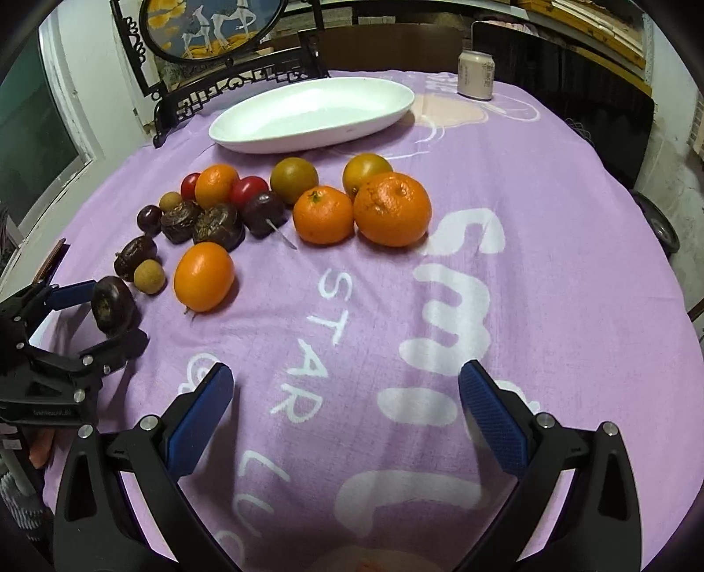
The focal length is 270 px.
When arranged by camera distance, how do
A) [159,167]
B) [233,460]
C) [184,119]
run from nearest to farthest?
1. [233,460]
2. [159,167]
3. [184,119]

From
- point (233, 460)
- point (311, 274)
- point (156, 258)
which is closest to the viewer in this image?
point (233, 460)

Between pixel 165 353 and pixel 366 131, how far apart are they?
9.46 inches

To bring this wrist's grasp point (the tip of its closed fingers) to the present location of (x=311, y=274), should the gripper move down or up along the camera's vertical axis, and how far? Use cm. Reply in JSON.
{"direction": "up", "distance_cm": 4.4}

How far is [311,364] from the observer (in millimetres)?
122

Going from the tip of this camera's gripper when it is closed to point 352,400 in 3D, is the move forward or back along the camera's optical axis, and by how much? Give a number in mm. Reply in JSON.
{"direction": "back", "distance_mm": 19}

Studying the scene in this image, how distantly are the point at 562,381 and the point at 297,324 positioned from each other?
0.456 ft

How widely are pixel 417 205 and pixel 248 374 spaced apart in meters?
0.122

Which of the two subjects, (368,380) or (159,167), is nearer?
(368,380)

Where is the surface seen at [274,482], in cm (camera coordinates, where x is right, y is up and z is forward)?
(-3.2, -8.3, 9.1)

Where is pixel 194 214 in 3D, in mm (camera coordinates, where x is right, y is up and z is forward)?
(-124, 59, 186)

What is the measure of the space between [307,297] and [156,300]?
0.374ft

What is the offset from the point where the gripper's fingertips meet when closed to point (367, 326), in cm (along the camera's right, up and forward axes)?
(0.8, 1.8, 0.2)

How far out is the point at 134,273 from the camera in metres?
0.149

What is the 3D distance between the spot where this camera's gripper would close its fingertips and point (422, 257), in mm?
71

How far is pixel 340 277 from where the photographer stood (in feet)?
0.492

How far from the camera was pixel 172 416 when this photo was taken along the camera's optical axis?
0.066 metres

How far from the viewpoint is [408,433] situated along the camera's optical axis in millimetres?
98

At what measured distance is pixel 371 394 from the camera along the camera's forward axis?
0.363 ft

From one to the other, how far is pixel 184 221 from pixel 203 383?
149 mm

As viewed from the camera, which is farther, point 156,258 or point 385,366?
point 156,258

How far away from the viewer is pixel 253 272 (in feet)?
0.524

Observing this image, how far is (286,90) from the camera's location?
342 mm

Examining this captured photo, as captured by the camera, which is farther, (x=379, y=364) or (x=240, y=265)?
(x=240, y=265)

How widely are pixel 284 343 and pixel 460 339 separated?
8.5 cm

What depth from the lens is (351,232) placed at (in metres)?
0.169

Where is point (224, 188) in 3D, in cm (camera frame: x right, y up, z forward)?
(-9.4, 7.6, 18.1)
